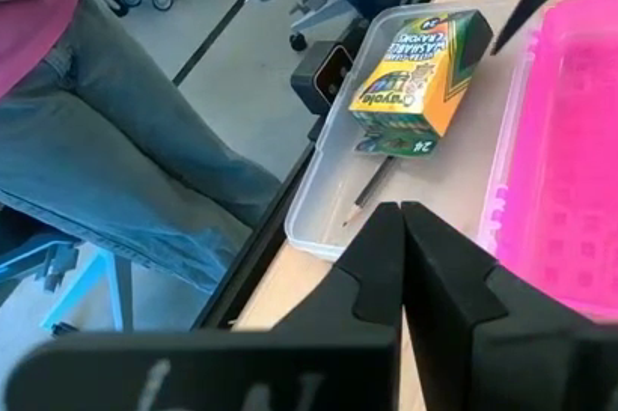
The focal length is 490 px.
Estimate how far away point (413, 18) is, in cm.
40.8
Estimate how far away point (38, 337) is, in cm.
153.0
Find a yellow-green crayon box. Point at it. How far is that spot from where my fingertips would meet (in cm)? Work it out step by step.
Where the fingertips would meet: pixel (406, 227), depth ~ 10.9 cm
Yellow-green crayon box: pixel (409, 98), depth ~ 31.5 cm
Forward = object depth - fingertip depth = 31.5 - 10.9 = 20.6 cm
Right of the fingertips ~ 2.2 cm
Down from the fingertips ~ -4.8 cm
Straight-line distance = sqrt(forward**2 + right**2 + down**2) = sqrt(20.6**2 + 2.2**2 + (-4.8)**2) = 21.3 cm
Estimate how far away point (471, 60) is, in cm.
34.2
